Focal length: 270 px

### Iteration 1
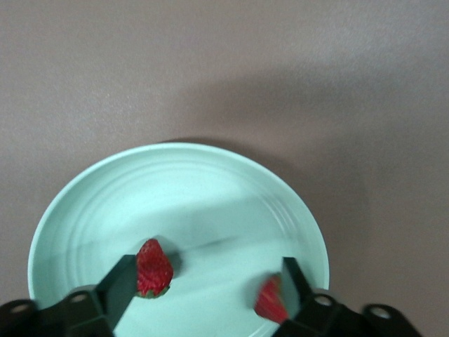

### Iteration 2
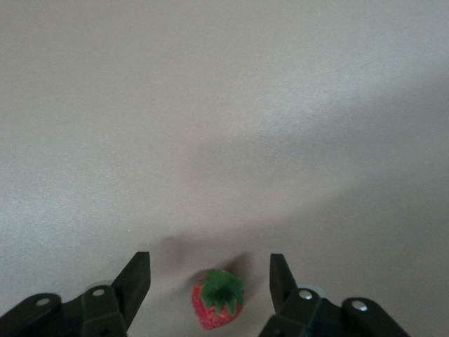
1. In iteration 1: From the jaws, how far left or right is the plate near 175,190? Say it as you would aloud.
One inch left
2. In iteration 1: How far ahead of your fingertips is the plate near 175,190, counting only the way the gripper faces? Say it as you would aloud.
One inch
